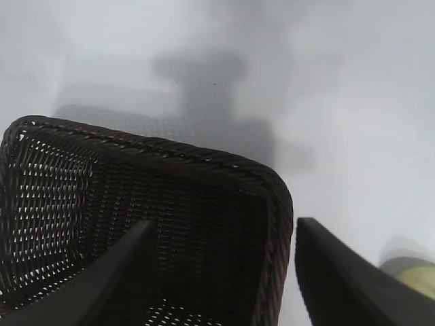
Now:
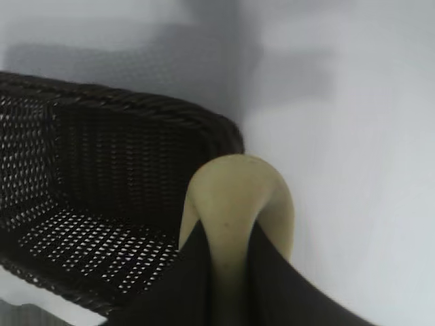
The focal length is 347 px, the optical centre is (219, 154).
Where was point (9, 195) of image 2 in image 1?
[30, 248]
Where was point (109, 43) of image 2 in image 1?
[159, 113]
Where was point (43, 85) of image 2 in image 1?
[108, 136]
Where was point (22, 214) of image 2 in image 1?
[37, 270]
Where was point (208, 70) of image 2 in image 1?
[250, 145]
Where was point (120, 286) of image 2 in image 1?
out of view
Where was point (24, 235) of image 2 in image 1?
[36, 292]
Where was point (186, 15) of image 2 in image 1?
[235, 97]
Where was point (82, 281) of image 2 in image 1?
out of view
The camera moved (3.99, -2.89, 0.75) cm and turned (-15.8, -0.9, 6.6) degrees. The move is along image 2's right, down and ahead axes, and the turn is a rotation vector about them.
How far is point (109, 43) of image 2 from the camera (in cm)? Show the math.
Match in image 1: (159, 113)
Lens distortion: small
With the camera's turn undone = (159, 113) rotated by (15.8, 0.9, -6.6) degrees = (150, 18)
Shift in x = 150 − 109 = 41 px
Pixels from centre = 150 − 219 = -69 px
Depth = (focal length × move right − pixels from centre × move ahead) / shift = (347 × 3.99 − (-69) × 0.75) / 41 = (1384.53 − (-51.75)) / 41 = 1436.28 / 41 = 35.0 cm
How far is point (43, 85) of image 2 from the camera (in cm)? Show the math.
Match in image 1: (108, 136)
Lens distortion: small
With the camera's turn undone = (108, 136) rotated by (15.8, 0.9, -6.6) degrees = (102, 50)
Shift in x = 102 − 43 = 59 px
Pixels from centre = 102 − 219 = -117 px
Depth = (focal length × move right − pixels from centre × move ahead) / shift = (347 × 3.99 − (-117) × 0.75) / 59 = (1384.53 − (-87.75)) / 59 = 1472.28 / 59 = 25.0 cm
